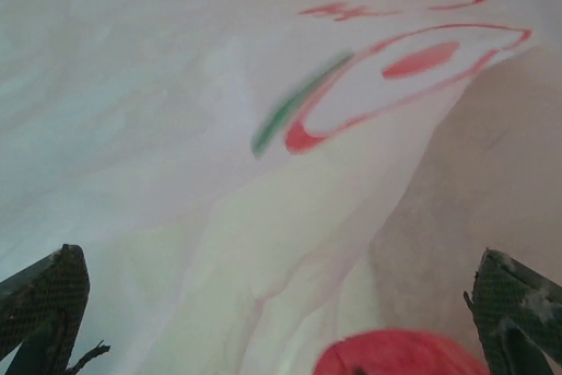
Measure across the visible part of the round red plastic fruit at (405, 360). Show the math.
True size ≈ 7.3 cm
Edges: (318, 360), (477, 360)
Size in the image = 477 - 318 = 159 px
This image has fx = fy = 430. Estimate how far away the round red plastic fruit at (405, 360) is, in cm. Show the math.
Distance from the camera = focal length × true size / size in the image = 430 × 7.3 / 159 = 19.7 cm
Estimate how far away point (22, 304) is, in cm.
7.4
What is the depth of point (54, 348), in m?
0.082
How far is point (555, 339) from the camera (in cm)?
6.7
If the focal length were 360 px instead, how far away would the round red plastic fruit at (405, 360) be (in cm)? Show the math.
Distance from the camera = focal length × true size / size in the image = 360 × 7.3 / 159 = 16.5 cm
